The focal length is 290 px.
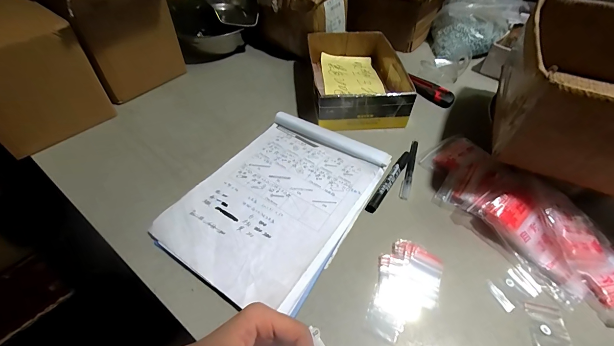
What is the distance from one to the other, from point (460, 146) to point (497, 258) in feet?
0.638

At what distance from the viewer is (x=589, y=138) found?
1.080ft

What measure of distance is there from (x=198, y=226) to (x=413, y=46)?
0.670 metres

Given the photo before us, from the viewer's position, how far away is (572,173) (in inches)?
14.50

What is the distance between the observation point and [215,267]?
0.365 m

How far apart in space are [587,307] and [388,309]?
0.237 meters

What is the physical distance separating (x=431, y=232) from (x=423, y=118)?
251 millimetres

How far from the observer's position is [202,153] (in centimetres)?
52.8

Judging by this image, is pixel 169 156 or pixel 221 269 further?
pixel 169 156

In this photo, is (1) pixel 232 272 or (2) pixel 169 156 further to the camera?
(2) pixel 169 156

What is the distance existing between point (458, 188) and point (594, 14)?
1.165ft

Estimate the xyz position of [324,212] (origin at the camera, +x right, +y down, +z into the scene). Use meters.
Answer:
(0.026, 0.057, 0.422)

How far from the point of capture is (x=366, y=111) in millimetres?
522

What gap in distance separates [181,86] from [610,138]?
702 millimetres

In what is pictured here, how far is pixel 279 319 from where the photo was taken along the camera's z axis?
272 millimetres

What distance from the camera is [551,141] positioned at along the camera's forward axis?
353mm

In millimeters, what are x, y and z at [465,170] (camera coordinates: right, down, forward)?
(248, -3, 459)

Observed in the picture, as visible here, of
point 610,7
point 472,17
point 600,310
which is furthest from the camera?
point 472,17

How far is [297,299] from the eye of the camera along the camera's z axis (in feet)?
1.126

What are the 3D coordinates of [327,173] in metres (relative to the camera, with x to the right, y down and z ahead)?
(0.032, 0.000, 0.469)

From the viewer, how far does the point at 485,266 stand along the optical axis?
0.378 metres

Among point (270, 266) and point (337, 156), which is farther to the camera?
point (337, 156)

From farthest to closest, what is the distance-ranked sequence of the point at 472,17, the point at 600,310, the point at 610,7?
the point at 472,17, the point at 610,7, the point at 600,310
